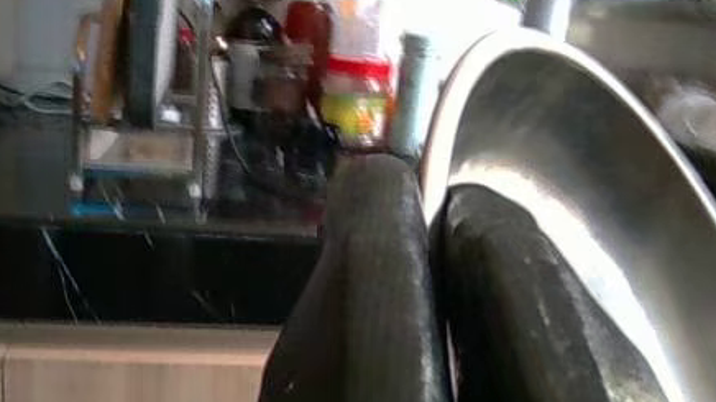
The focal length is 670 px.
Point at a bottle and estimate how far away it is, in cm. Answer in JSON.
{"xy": [311, 20], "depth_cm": 94.2}
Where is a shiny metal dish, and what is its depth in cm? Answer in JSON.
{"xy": [536, 127], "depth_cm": 18.3}
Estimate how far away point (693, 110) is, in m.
0.90
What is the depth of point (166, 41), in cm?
58.2
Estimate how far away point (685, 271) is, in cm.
21.4
